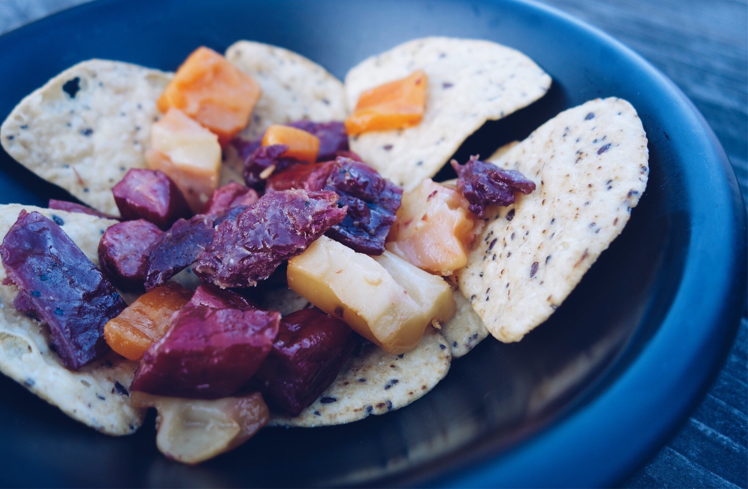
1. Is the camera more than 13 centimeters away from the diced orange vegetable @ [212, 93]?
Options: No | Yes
Yes
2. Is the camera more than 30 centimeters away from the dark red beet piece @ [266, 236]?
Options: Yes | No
No
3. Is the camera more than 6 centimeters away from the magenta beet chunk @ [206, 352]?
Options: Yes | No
Yes
